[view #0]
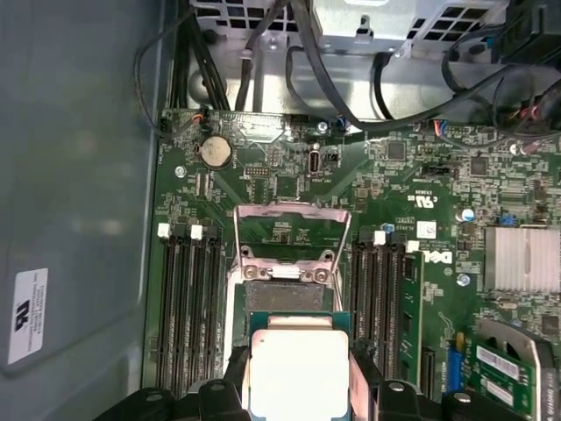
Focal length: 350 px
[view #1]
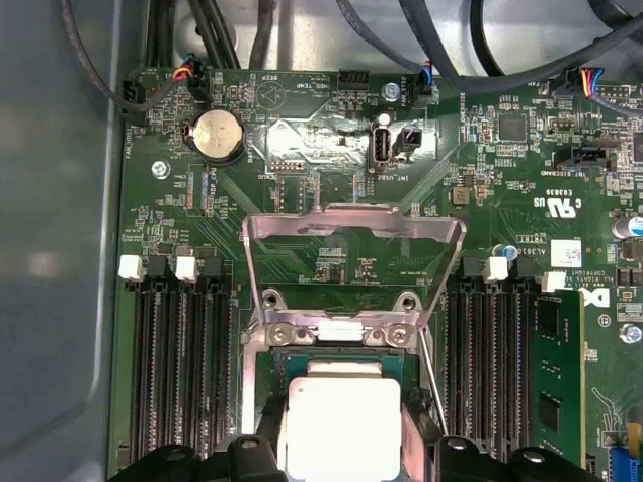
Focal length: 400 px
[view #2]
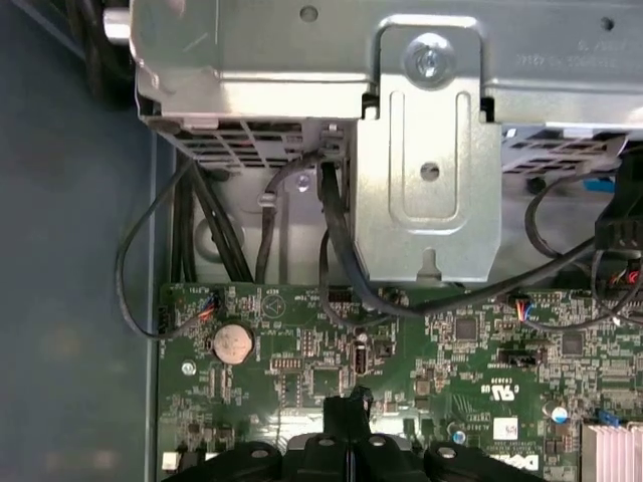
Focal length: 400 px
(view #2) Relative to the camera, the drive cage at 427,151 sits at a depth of 5 in.
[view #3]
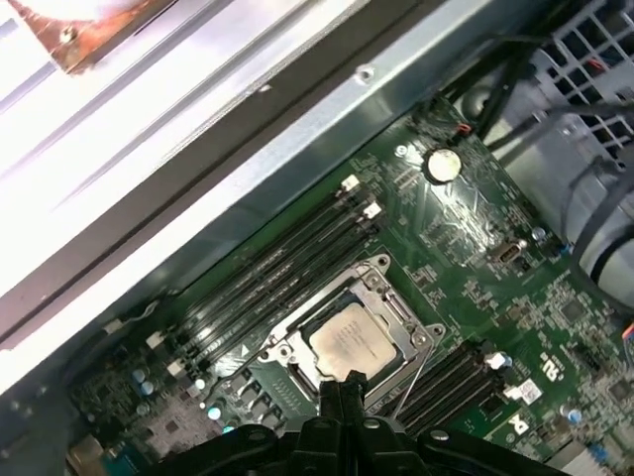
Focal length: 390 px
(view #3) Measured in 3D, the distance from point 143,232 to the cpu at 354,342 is 7 in.
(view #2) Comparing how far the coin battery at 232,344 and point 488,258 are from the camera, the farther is the coin battery at 232,344.
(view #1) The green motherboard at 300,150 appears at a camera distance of 7 in.
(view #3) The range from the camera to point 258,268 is 10 in.
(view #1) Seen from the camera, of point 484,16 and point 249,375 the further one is point 484,16.
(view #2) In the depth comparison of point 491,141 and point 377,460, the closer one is point 377,460.
